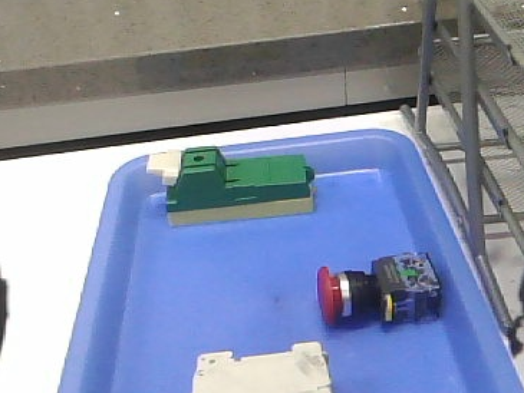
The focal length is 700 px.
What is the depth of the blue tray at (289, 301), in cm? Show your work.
True span ≈ 26.1 cm
Edge pixels: (82, 301), (485, 301)
Span in pixels = 485 - 82 = 403 px
Distance from the camera = focal length × true span / span in pixels = 700 × 26.1 / 403 = 45.3 cm
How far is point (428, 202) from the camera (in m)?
0.528
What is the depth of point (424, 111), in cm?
61.9
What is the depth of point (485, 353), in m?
0.407
